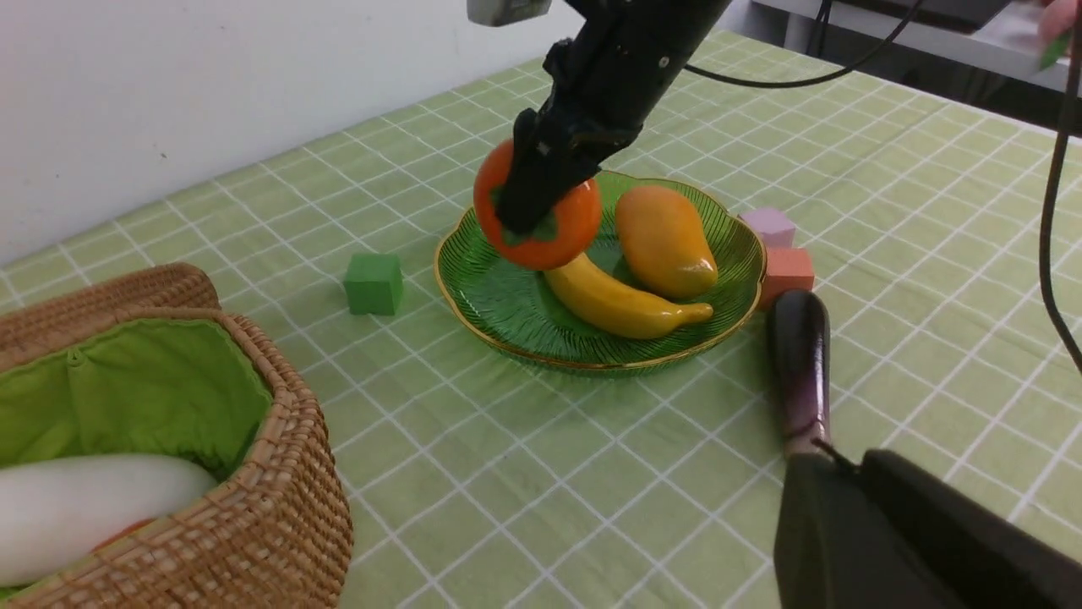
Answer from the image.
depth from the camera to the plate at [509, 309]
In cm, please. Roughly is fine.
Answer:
roughly 55 cm
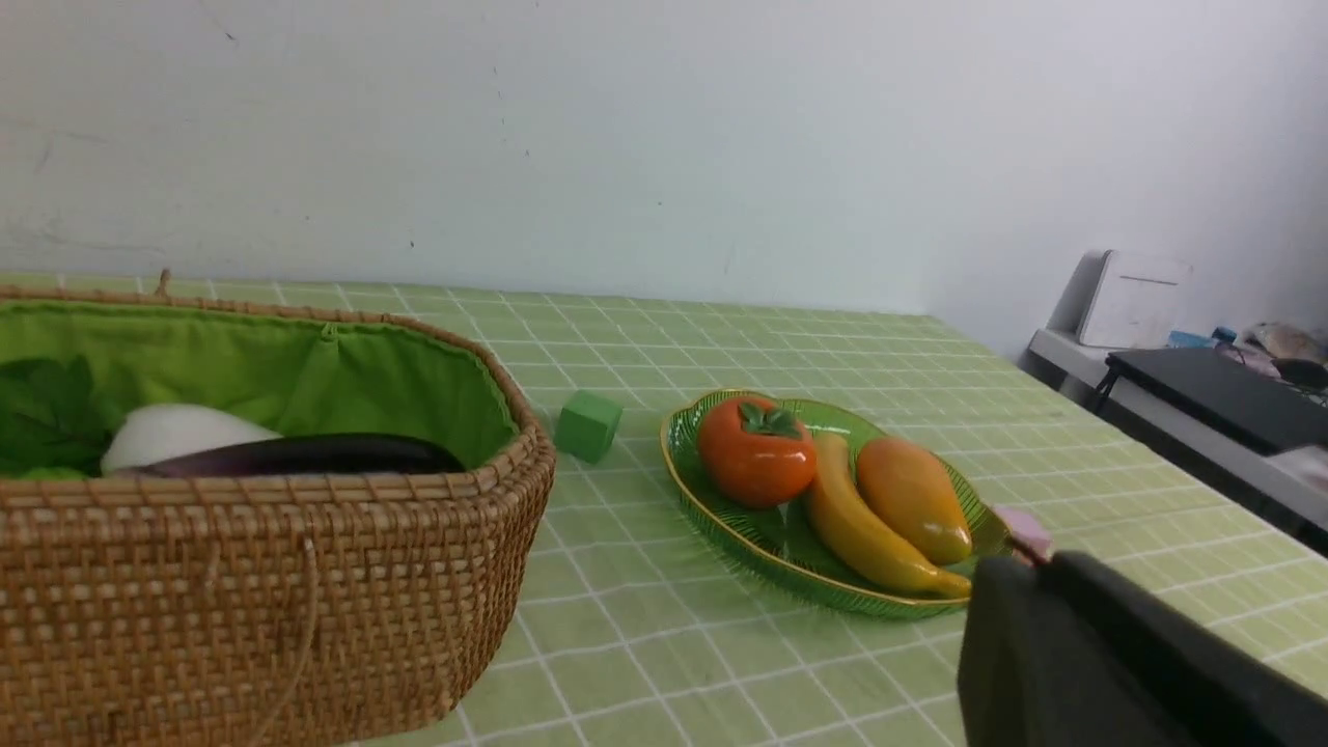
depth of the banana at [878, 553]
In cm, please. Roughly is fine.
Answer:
roughly 55 cm
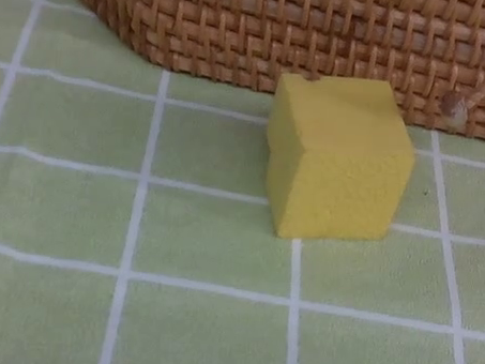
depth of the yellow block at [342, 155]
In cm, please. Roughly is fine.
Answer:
roughly 27 cm
